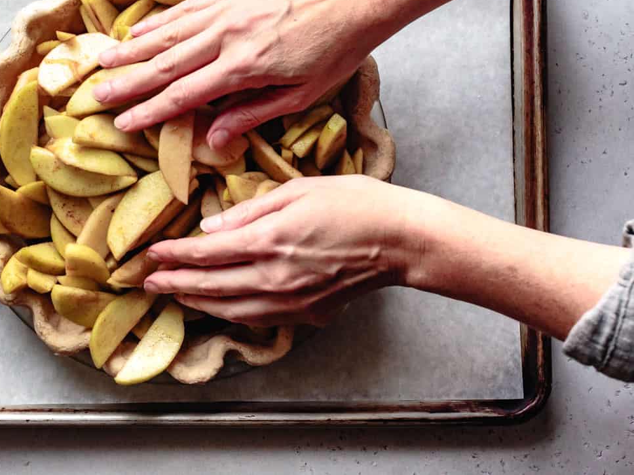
Longest side of the yellow apple slice seen at x=74, y=176 — how long in cm? Leave out the unit.
Answer: 5.8
what is distance of the yellow apple slice seen at x=74, y=176 to the camera
I need it in cm. Leave out the unit.
Answer: 69.1
